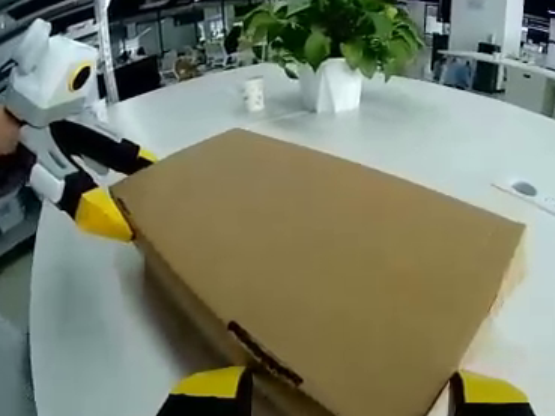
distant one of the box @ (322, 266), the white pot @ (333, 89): the white pot
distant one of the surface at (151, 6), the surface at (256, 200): the surface at (151, 6)
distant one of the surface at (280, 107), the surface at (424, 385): the surface at (280, 107)
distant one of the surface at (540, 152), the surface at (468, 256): the surface at (540, 152)
